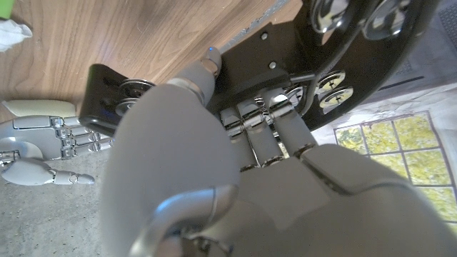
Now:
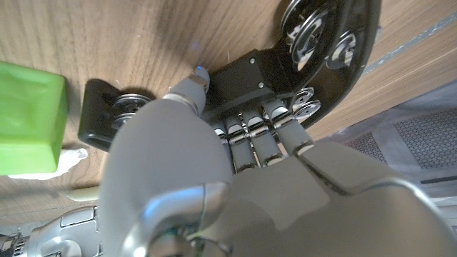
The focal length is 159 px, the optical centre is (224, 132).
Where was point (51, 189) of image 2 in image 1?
out of view
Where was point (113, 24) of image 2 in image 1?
out of view
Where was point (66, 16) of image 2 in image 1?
out of view
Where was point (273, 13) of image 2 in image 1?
out of view
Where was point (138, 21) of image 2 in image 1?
out of view
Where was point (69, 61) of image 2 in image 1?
out of view
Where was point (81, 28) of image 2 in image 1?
out of view
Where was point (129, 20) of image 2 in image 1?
out of view
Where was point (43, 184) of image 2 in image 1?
out of view
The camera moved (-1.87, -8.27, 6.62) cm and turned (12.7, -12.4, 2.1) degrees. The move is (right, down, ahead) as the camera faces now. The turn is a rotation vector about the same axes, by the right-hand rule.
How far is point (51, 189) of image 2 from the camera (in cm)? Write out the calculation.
Match in image 1: out of view, so can't triangulate
Estimated depth ≈ 32.5 cm
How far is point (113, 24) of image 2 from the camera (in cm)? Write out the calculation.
Match in image 1: out of view, so can't triangulate
Estimated depth ≈ 9.8 cm
